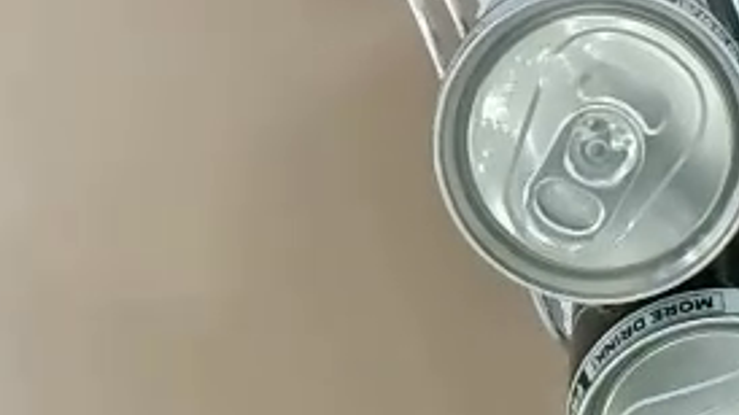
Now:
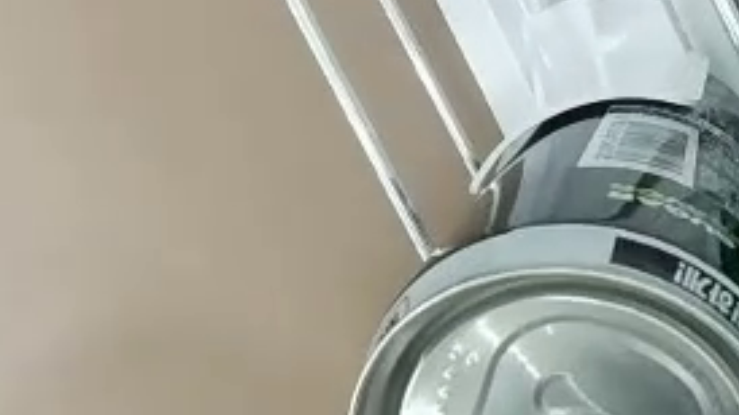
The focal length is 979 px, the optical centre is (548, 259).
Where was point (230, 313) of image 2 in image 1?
[217, 161]
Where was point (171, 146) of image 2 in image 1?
[179, 8]
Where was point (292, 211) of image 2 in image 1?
[285, 68]
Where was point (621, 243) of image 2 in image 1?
out of view
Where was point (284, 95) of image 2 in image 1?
out of view
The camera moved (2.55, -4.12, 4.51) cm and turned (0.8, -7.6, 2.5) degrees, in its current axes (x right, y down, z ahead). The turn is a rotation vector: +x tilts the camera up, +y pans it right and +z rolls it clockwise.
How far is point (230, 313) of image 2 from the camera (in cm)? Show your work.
Same point in image 1: (217, 161)
Lens distortion: too large to triangulate
Estimated depth ≈ 28.5 cm
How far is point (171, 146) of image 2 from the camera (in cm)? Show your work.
Same point in image 1: (179, 8)
Lens distortion: too large to triangulate
Estimated depth ≈ 26.9 cm
